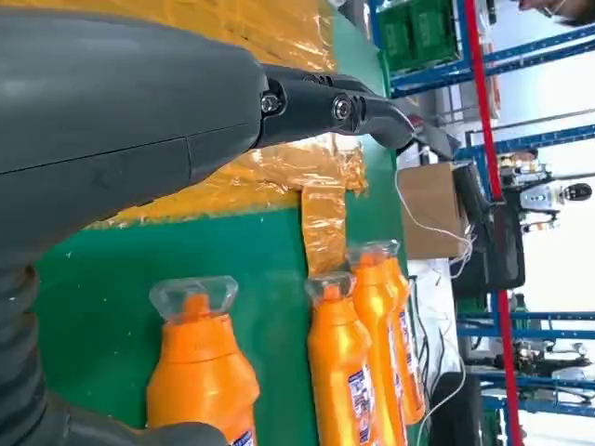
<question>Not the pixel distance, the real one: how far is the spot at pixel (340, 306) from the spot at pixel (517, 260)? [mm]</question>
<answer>About 1247 mm.</answer>
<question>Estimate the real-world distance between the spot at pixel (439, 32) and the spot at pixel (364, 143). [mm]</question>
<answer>About 1499 mm.</answer>
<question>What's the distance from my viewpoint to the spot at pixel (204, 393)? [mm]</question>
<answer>About 260 mm.</answer>
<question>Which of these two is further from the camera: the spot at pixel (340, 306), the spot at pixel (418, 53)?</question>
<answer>The spot at pixel (418, 53).</answer>
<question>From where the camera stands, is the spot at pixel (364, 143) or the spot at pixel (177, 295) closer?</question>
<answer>The spot at pixel (177, 295).</answer>
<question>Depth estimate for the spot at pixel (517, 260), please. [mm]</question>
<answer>About 1440 mm.</answer>
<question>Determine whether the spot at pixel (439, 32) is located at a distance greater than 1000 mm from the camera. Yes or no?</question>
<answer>Yes.</answer>
